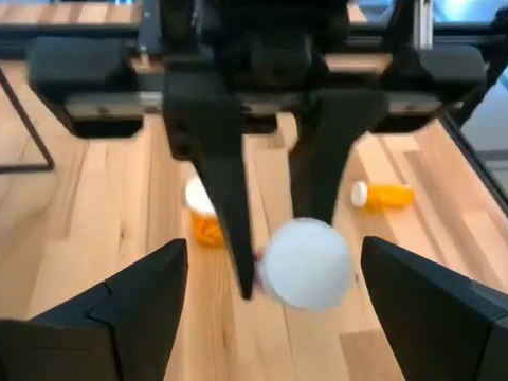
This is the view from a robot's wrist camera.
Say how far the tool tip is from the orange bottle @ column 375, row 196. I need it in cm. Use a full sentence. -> The distance separating the orange bottle @ column 375, row 196 from the fingertips is 29.8 cm.
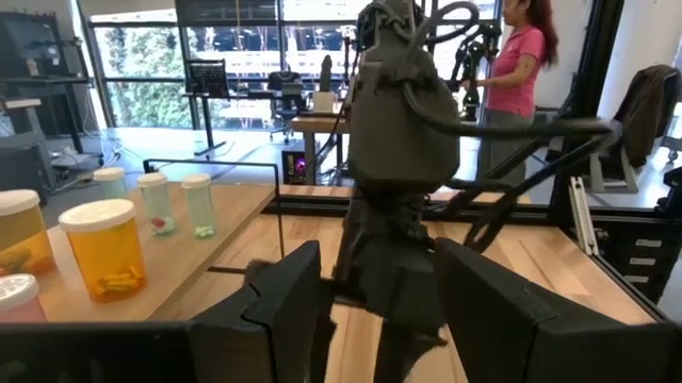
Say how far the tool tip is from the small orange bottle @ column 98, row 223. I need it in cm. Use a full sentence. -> The distance separating the small orange bottle @ column 98, row 223 from the fingertips is 21.5 cm.
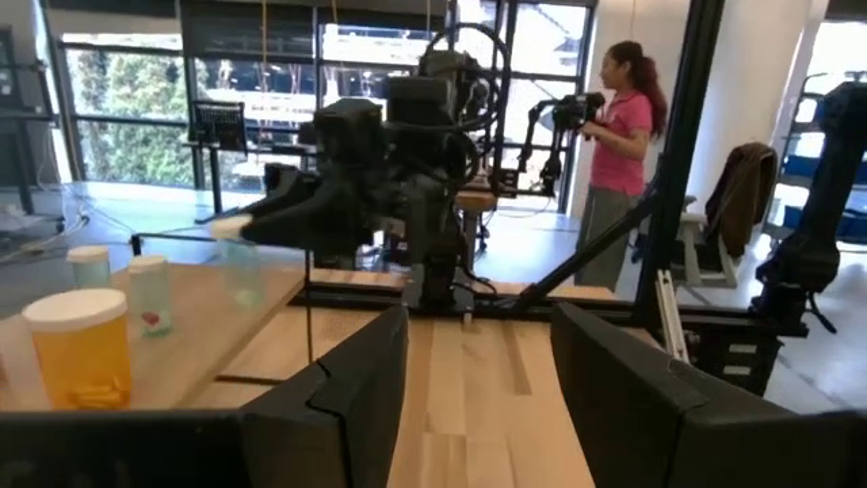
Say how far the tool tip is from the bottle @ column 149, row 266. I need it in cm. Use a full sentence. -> The distance separating the bottle @ column 149, row 266 from the fingertips is 31.9 cm.
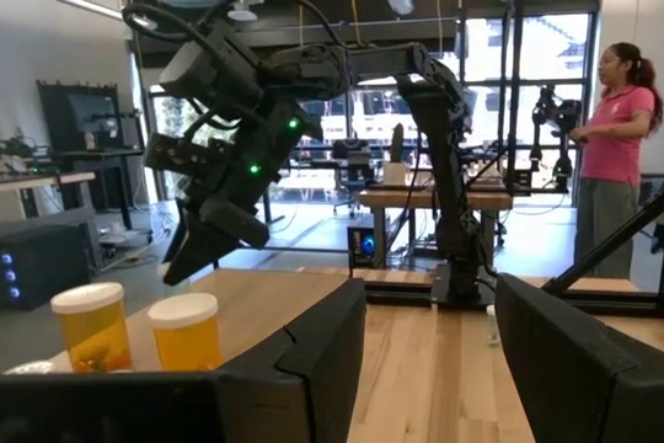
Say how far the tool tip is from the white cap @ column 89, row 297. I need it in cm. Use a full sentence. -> The distance separating the white cap @ column 89, row 297 from the fingertips is 31.7 cm.
